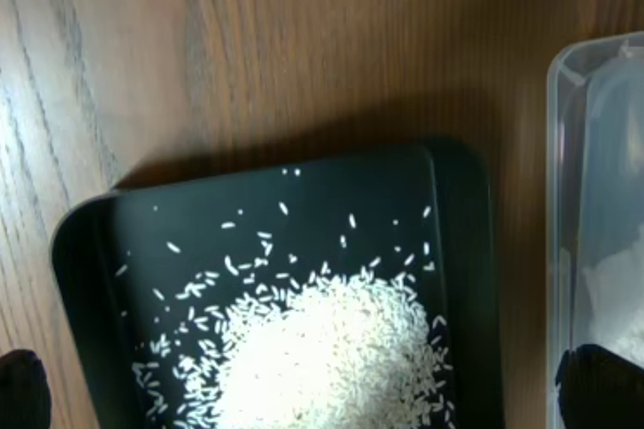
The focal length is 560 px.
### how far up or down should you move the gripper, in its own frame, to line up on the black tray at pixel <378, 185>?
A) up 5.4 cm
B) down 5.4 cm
B) down 5.4 cm

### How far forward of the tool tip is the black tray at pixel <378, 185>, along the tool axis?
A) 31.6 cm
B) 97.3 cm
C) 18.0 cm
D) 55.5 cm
C) 18.0 cm

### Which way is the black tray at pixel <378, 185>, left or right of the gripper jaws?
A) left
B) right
B) right

